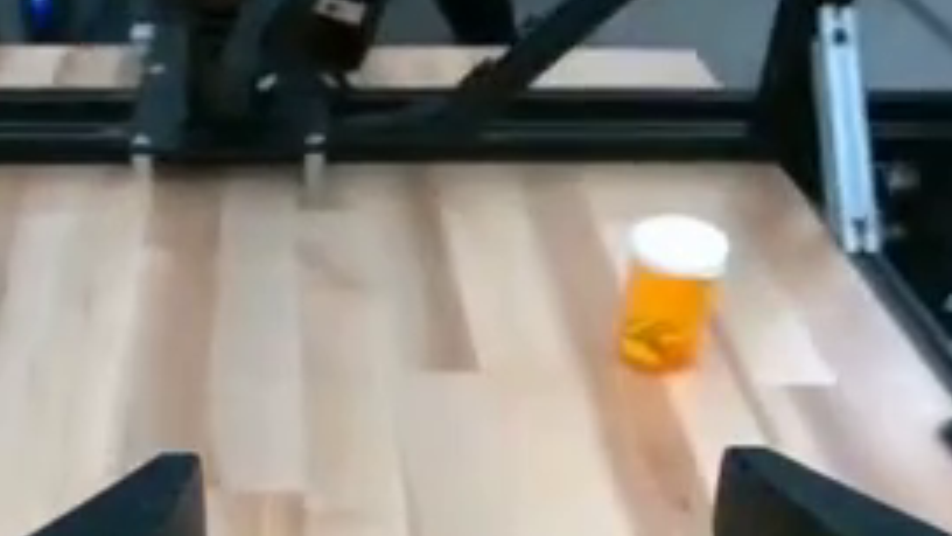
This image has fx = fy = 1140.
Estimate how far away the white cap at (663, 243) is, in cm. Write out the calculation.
Real size ≈ 4.7 cm
Edges: (628, 236), (727, 256)
Size in the image = √((727 - 628)² + (256 - 236)²) = 101 px
Depth = focal length × real size / size in the image = 1140 × 4.7 / 101 = 53.0 cm
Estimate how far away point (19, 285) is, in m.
0.61
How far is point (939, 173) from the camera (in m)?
0.77
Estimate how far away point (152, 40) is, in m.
0.84
